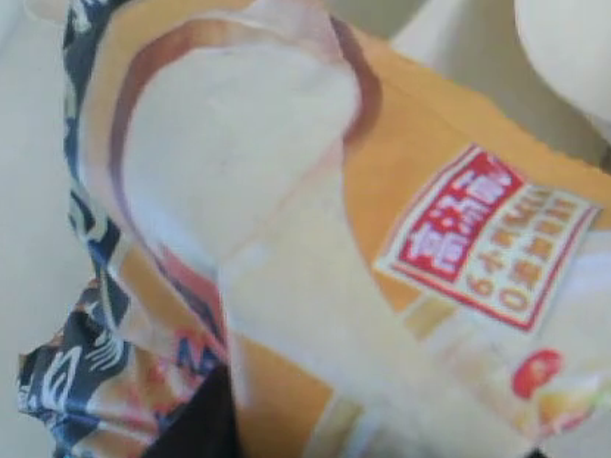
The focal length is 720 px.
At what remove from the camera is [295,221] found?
88 millimetres

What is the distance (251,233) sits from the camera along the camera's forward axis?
0.295 feet

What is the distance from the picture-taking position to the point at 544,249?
8.0 centimetres

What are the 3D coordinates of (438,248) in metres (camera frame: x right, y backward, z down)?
(0.015, -0.082, 0.002)

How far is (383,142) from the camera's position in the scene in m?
0.092

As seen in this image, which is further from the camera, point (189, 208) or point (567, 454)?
point (567, 454)

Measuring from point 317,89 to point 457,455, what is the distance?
5.0 cm

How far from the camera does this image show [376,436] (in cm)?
7.7

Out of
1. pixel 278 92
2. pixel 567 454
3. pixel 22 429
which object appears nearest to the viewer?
pixel 278 92

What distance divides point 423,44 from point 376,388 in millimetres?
165

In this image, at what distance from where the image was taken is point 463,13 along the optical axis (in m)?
0.223

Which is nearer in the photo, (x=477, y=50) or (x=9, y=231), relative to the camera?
(x=477, y=50)

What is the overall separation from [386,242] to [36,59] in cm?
85.5

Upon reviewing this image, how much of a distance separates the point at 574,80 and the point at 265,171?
4.71 inches

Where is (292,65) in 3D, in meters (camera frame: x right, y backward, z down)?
(-0.002, -0.100, -0.023)

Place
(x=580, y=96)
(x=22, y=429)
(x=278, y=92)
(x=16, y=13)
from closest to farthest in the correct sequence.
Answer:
1. (x=278, y=92)
2. (x=580, y=96)
3. (x=22, y=429)
4. (x=16, y=13)

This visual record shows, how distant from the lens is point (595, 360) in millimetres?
73

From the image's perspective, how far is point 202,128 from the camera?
0.324 feet

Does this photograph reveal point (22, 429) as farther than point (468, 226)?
Yes

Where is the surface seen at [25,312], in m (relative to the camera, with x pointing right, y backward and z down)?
(-0.237, -0.635, 0.071)

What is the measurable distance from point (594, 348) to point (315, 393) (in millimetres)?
30

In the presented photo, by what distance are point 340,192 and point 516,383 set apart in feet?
0.101

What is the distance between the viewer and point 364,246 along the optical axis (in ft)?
0.276
